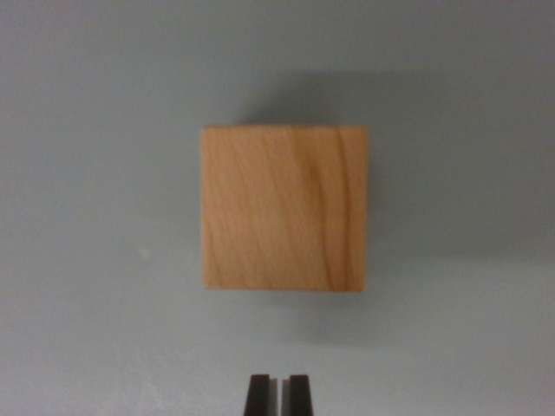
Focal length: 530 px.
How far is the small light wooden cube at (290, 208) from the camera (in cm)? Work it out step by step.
Actual size ~ 4.3 cm
Edge pixels: (202, 208), (366, 208)
Size in pixels = 366 - 202 = 164 px
Depth = focal length * actual size / size in pixels = 530 * 4.3 / 164 = 13.9 cm
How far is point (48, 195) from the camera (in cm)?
18.5
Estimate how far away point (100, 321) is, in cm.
18.8
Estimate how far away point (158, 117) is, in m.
0.18
